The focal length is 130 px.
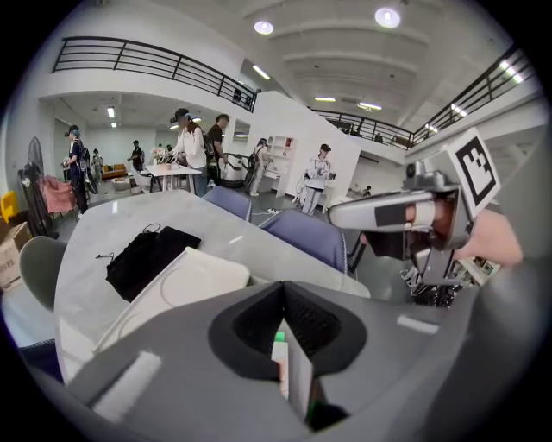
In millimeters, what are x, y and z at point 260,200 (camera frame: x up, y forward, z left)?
(473, 3199, 425)

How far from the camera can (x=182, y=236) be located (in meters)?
0.33

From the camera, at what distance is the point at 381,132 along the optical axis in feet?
10.70

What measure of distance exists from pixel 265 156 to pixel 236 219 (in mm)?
3145

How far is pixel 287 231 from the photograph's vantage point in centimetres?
53.6

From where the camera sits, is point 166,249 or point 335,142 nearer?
point 166,249

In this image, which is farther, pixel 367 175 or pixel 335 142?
pixel 367 175

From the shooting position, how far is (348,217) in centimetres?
12.3

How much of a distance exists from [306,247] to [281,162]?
3.73 m

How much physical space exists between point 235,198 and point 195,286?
0.51 meters

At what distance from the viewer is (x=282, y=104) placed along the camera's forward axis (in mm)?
3260

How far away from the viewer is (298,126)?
3.30 m

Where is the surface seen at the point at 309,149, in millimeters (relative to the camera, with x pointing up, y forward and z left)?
(1994, 3396, -888)

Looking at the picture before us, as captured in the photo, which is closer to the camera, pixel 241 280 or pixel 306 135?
pixel 241 280

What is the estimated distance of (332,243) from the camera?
0.47 metres

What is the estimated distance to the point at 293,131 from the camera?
3.39 metres

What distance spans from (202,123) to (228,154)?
6.307ft

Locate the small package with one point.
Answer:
(298,373)
